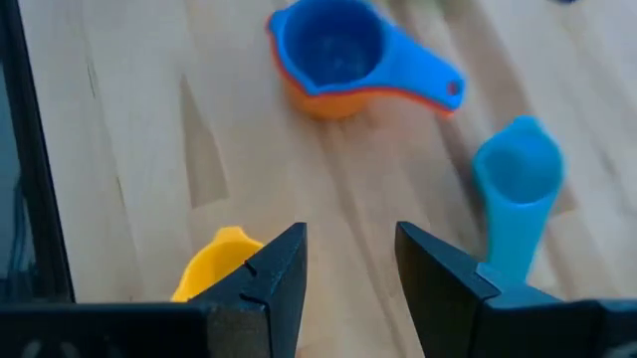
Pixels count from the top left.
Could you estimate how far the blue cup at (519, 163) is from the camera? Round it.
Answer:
25 cm from the camera.
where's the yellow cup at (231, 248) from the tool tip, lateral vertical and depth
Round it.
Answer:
About 7 cm left, 7 cm down and 10 cm forward.
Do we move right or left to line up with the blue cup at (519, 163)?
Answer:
Right, as far as I can tell.
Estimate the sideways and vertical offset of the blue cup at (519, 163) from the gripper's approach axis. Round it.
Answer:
The alignment correction needed for the blue cup at (519, 163) in the gripper's own frame is 14 cm right and 2 cm down.
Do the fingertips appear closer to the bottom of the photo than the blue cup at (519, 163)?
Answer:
Yes.
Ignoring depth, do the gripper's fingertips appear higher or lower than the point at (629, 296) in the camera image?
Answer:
In the camera image, the gripper's fingertips appear higher than the point at (629, 296).
